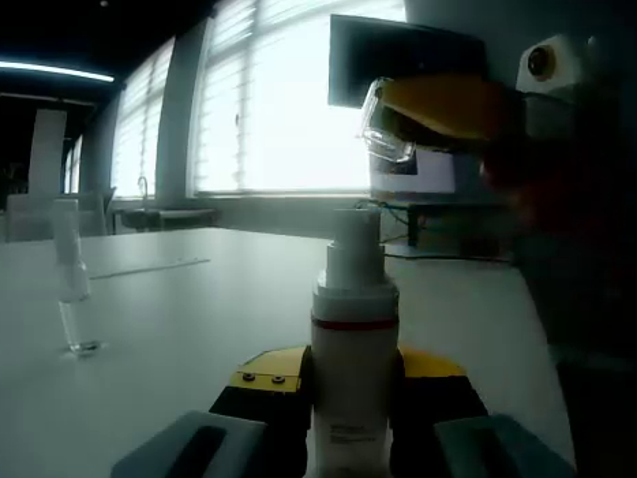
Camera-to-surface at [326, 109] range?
144.6cm
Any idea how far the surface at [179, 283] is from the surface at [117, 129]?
433.8cm
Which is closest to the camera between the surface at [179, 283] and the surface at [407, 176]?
The surface at [179, 283]
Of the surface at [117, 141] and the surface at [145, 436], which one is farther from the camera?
The surface at [117, 141]
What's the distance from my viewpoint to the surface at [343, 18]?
80.6cm
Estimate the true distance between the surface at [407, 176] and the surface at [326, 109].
74.4cm
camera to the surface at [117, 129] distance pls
330.3cm
